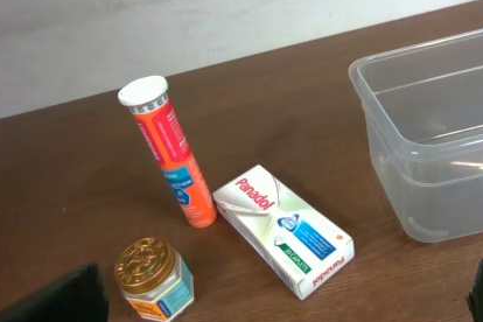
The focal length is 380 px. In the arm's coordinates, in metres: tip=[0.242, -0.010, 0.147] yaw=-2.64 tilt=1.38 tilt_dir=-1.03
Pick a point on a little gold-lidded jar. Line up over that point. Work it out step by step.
Little gold-lidded jar: pixel (153, 274)
Spot straight below the gripper: below the image
Error right in the image ~ -0.111 m
Error up in the image ~ 0.089 m
Image right, in the arm's axes = (cos(yaw), sin(yaw)) = (cos(-2.64), sin(-2.64)) = (-0.877, -0.481)
Image up, in the arm's axes = (-sin(yaw), cos(yaw)) = (0.481, -0.877)
Move = error right * image right + error up * image up = -0.111 * (-0.877, -0.481) + 0.089 * (0.481, -0.877) = (0.140, -0.025) m
New position = tip + move = (0.242, -0.010) + (0.140, -0.025) = (0.382, -0.035) m
Length of the move = sqrt(0.140**2 + (-0.025)**2) = 0.142 m
Lined up before the move (within 0.02 m)? 0.142 >= 0.02, so no
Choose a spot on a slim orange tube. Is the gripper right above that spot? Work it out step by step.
Slim orange tube: pixel (142, 95)
Spot straight below the gripper: below the image
Error right in the image ~ -0.106 m
Error up in the image ~ 0.170 m
Image right, in the arm's axes = (cos(yaw), sin(yaw)) = (cos(-2.64), sin(-2.64)) = (-0.877, -0.481)
Image up, in the arm's axes = (-sin(yaw), cos(yaw)) = (0.481, -0.877)
Move = error right * image right + error up * image up = -0.106 * (-0.877, -0.481) + 0.170 * (0.481, -0.877) = (0.175, -0.098) m
New position = tip + move = (0.242, -0.010) + (0.175, -0.098) = (0.417, -0.108) m
Length of the move = sqrt(0.175**2 + (-0.098)**2) = 0.201 m
Lined up (within 0.02 m)? 0.201 >= 0.02, so no
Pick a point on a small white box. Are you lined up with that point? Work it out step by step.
Small white box: pixel (303, 245)
Spot straight below the gripper: below the image
Error right in the image ~ -0.016 m
Error up in the image ~ 0.117 m
Image right, in the arm's axes = (cos(yaw), sin(yaw)) = (cos(-2.64), sin(-2.64)) = (-0.877, -0.481)
Image up, in the arm's axes = (-sin(yaw), cos(yaw)) = (0.481, -0.877)
Move = error right * image right + error up * image up = -0.016 * (-0.877, -0.481) + 0.117 * (0.481, -0.877) = (0.070, -0.095) m
New position = tip + move = (0.242, -0.010) + (0.070, -0.095) = (0.312, -0.105) m
Length of the move = sqrt(0.070**2 + (-0.095)**2) = 0.118 m
Lined up (within 0.02 m)? 0.118 >= 0.02, so no
